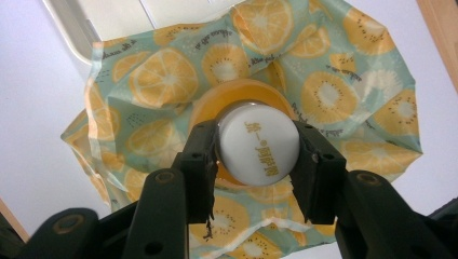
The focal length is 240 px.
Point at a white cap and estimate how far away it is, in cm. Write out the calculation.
Position in the image: (258, 152)
Edge pixels: (258, 104), (258, 185)
Span in the image = 185 - 104 = 81 px
Physical span: about 3.2 cm
Distance = focal length * physical span / span in the image = 240 * 3.2 / 81 = 9.5 cm
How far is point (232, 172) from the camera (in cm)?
9.4
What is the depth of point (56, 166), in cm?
23.7
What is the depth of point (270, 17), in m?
0.189
